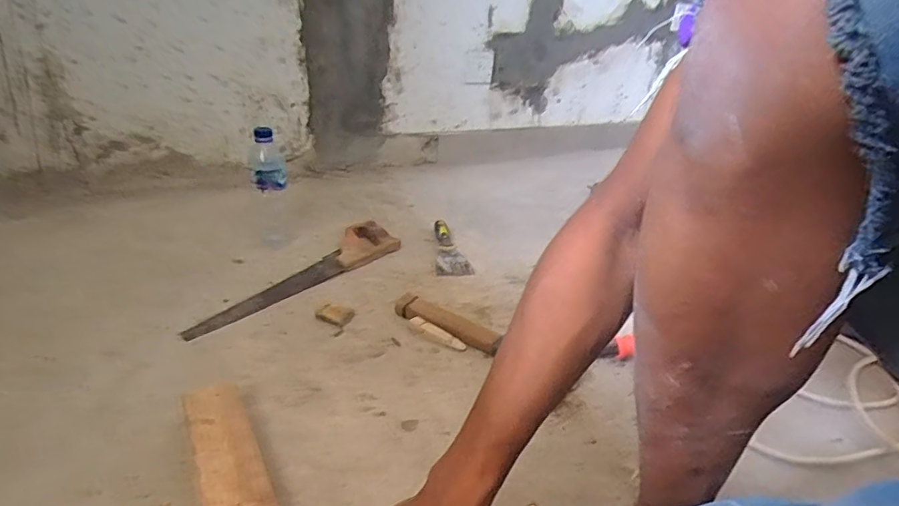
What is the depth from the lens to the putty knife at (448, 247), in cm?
102.1
